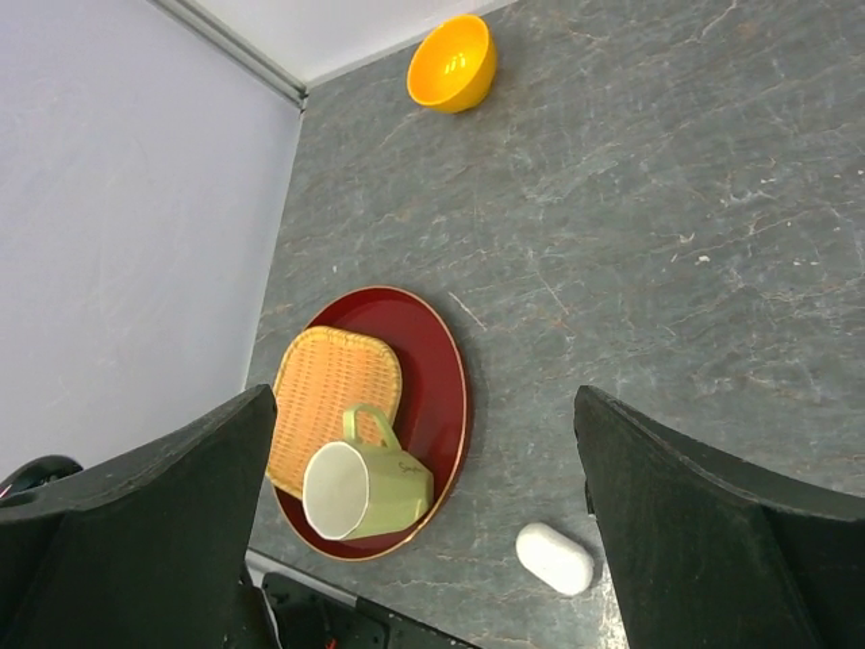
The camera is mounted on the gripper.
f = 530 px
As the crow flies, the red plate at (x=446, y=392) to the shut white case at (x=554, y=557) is 19.1 cm.
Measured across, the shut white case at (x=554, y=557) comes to 4.0 cm.
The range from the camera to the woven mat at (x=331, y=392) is 63.6 cm.
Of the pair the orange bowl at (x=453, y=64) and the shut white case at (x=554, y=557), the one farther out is the orange bowl.
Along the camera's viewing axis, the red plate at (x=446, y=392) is 54.9 cm out.
